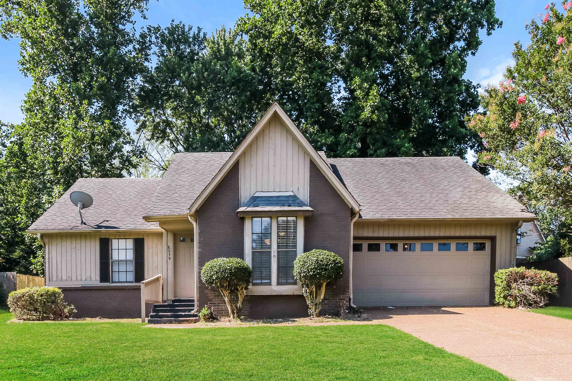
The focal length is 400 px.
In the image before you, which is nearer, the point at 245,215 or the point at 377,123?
the point at 245,215

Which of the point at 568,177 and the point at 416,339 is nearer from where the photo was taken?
the point at 416,339

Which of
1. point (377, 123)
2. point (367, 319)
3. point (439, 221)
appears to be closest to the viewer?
point (367, 319)

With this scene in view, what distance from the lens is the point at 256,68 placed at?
82.6ft

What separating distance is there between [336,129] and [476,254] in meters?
13.0

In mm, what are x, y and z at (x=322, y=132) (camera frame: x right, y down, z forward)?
(2210, -3551, 24656)

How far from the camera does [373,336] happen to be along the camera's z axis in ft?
26.8

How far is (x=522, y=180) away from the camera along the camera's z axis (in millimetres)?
14055

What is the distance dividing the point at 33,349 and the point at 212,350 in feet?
10.8

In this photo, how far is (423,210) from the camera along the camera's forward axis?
12938mm

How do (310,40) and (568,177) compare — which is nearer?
(568,177)

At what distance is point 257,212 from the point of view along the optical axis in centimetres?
1058

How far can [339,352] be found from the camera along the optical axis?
702 cm

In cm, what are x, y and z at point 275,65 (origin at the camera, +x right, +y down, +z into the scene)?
(-65, -765, 2464)

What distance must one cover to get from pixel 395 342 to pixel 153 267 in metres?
8.57

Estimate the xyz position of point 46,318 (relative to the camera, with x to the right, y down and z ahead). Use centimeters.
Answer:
(-696, 372, 1173)

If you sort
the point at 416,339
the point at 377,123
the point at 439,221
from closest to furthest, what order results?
the point at 416,339, the point at 439,221, the point at 377,123

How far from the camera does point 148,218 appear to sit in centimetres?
1146

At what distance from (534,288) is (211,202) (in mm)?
9768

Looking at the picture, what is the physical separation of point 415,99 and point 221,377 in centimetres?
1960

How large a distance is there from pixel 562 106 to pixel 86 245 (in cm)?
1622

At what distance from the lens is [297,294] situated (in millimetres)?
10625

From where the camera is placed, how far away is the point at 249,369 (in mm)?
6137
